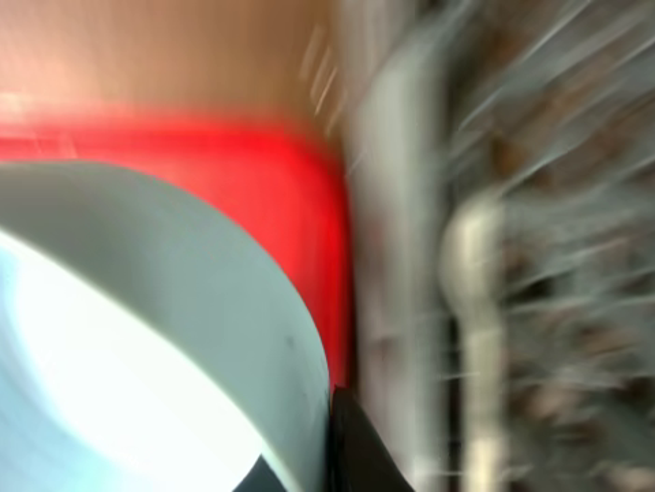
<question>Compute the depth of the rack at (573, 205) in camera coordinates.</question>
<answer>19.2 cm</answer>
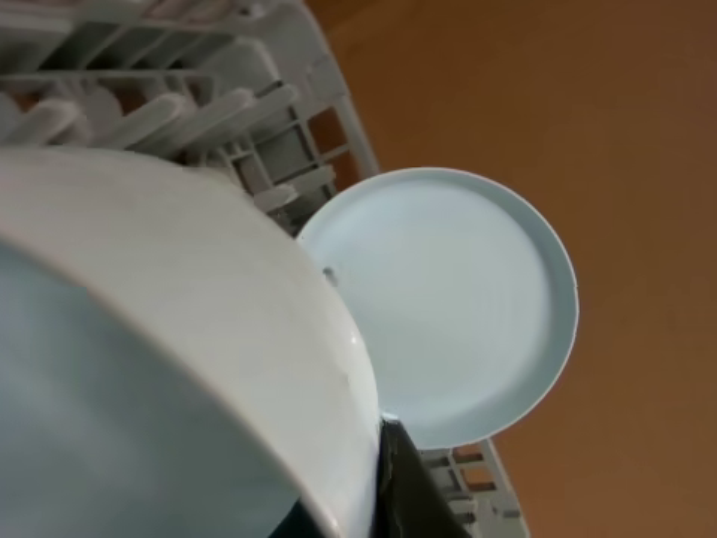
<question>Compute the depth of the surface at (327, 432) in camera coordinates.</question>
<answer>6.7 cm</answer>
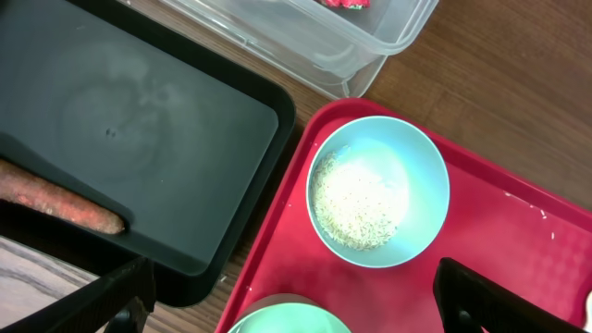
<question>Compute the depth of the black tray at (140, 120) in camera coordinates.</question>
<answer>25.4 cm</answer>
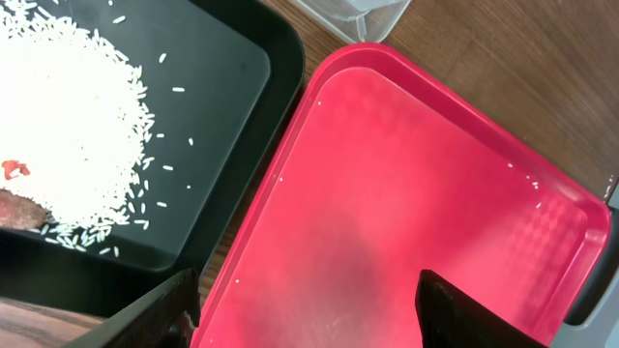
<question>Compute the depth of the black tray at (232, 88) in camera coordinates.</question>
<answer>19.8 cm</answer>
